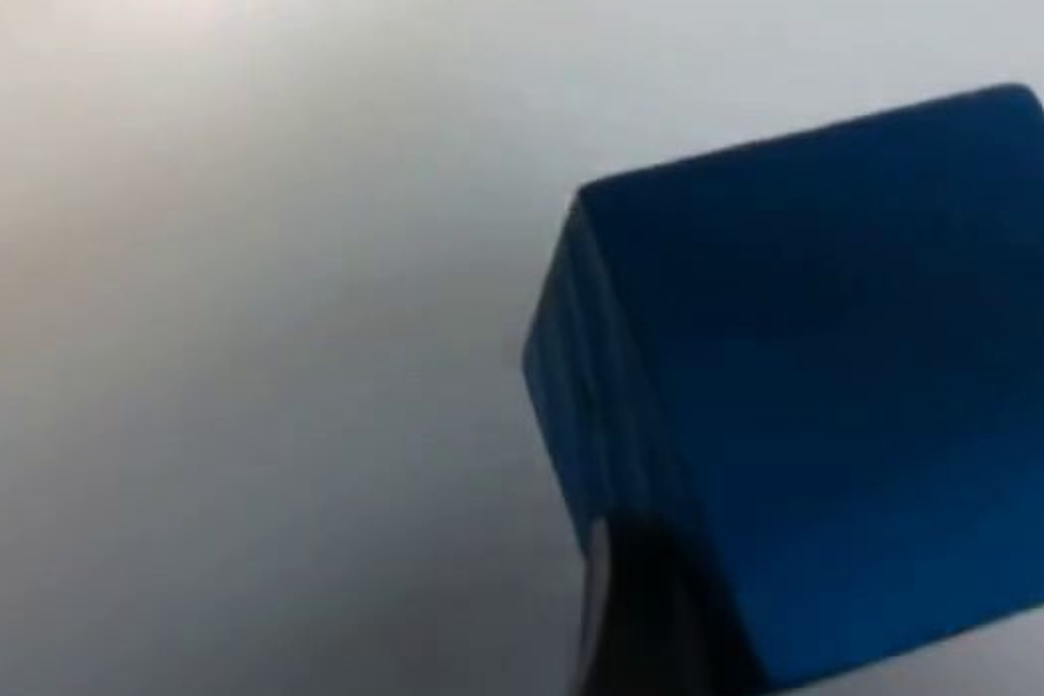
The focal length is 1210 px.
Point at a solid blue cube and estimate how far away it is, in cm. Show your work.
Position in the image: (816, 350)
Opposite edges: (777, 139), (899, 651)
Size in pixels = sqrt((899 - 777)**2 + (651 - 139)**2) = 526 px
Actual size ~ 4.9 cm
Distance from the camera = focal length * actual size / size in pixels = 1210 * 4.9 / 526 = 11.3 cm
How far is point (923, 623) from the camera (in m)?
0.101
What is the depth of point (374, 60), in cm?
23.6
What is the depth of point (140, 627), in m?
0.194
